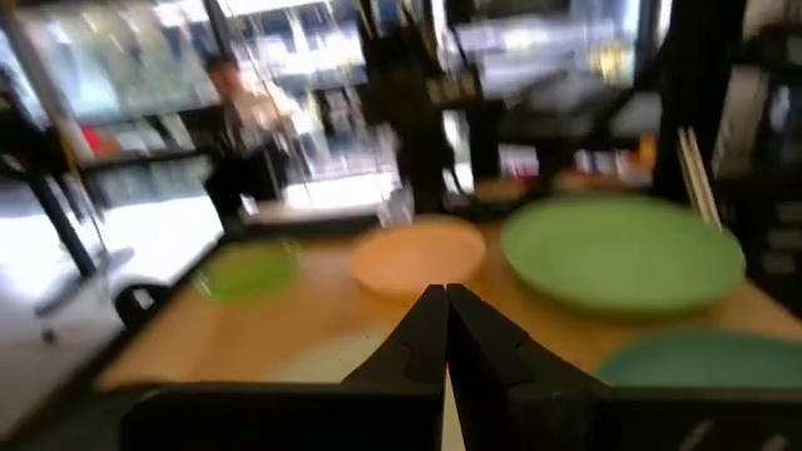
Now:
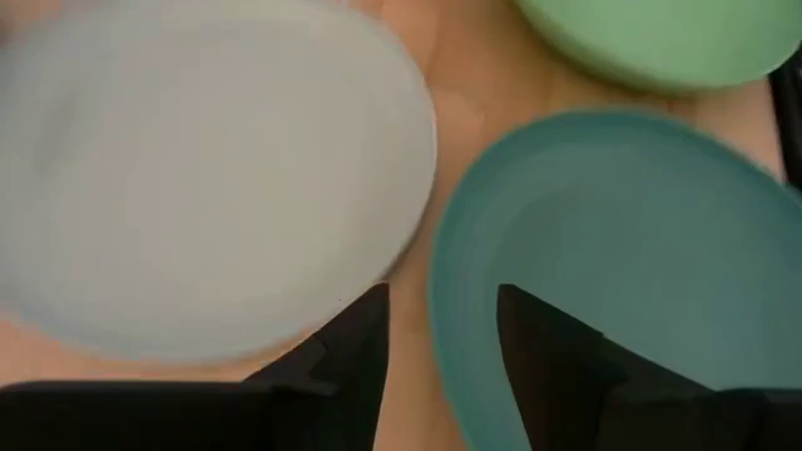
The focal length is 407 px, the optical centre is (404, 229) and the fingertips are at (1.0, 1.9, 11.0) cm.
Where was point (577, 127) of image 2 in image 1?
[632, 357]
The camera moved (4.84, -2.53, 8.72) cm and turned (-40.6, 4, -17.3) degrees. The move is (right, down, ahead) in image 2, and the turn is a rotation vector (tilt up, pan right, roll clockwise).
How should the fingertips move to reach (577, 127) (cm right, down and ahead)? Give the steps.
In image 1: (632, 357)
Lens distortion: small, but there's too little parallax to triangulate reliably
Depth by eye ≈ 27.1 cm
Right of the camera = (x - centre x) * depth / focal length = (577 - 404) * 27.1 / 407 = 11.5 cm
Down from the camera = (y - centre y) * depth / focal length = (127 - 229) * 27.1 / 407 = -6.8 cm
From the fingertips = (right, down, depth) - fingertips = (11.5, -6.8, 27.1) - (1.0, 1.9, 11.0) = (10.5, -8.7, 16.1) cm
Between the fingers? no
